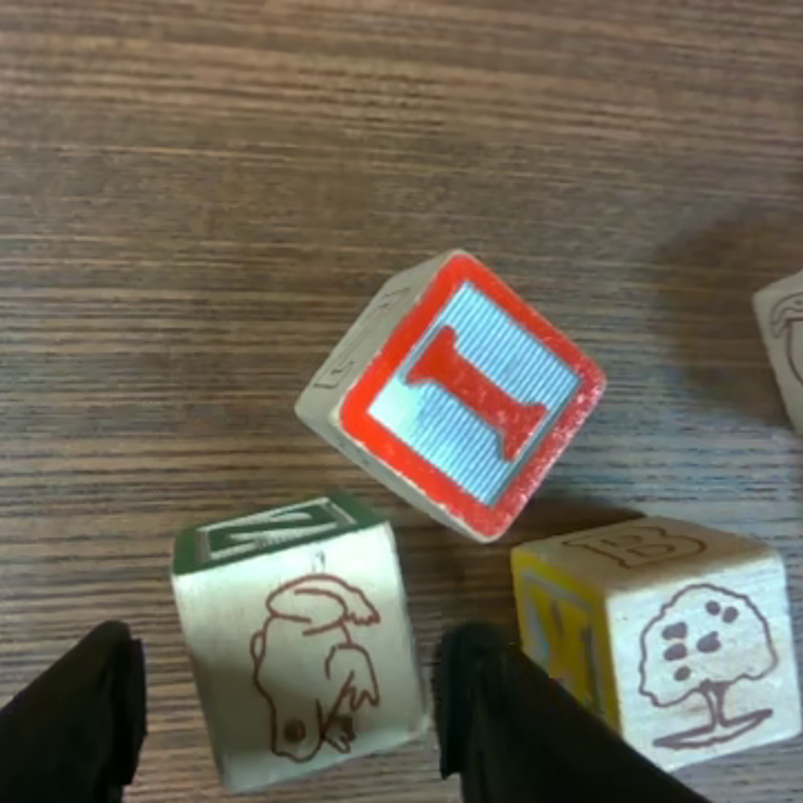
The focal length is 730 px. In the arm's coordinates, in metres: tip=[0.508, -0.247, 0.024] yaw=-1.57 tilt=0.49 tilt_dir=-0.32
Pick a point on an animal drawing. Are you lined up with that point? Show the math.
Animal drawing: pixel (295, 636)
Spot straight below the gripper: (295, 659)
Gap right in the image ≈ -0.001 m
Gap up in the image ≈ 0.004 m
Image right, in the arm's axes = (cos(yaw), sin(yaw)) = (cos(-1.57), sin(-1.57)) = (0.001, -1.000)
Image up, in the arm's axes = (-sin(yaw), cos(yaw)) = (1.000, 0.001)
Move = gap right · image right + gap up · image up = -0.001 · (0.001, -1.000) + 0.004 · (1.000, 0.001) = (0.004, 0.001) m
Goal = tip + move = (0.508, -0.247) + (0.004, 0.001) = (0.512, -0.246) m
Length of the move = √(0.004² + 0.001²) = 0.004 m
Lined up (within 0.02 m)? 0.004 < 0.02, so yes
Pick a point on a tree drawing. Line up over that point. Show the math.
Tree drawing: pixel (672, 636)
Spot straight below the gripper: (295, 659)
Gap right in the image ≈ 0.055 m
Gap up in the image ≈ 0.000 m
Image right, in the arm's axes = (cos(yaw), sin(yaw)) = (cos(-1.57), sin(-1.57)) = (0.001, -1.000)
Image up, in the arm's axes = (-sin(yaw), cos(yaw)) = (1.000, 0.001)
Move = gap right · image right + gap up · image up = 0.055 · (0.001, -1.000) + 0.000 · (1.000, 0.001) = (0.000, -0.055) m
Goal = tip + move = (0.508, -0.247) + (0.000, -0.055) = (0.508, -0.302) m
Length of the move = √(0.000² + (-0.055)²) = 0.055 m
Lined up already (within 0.02 m)? 0.055 ≥ 0.02, so no
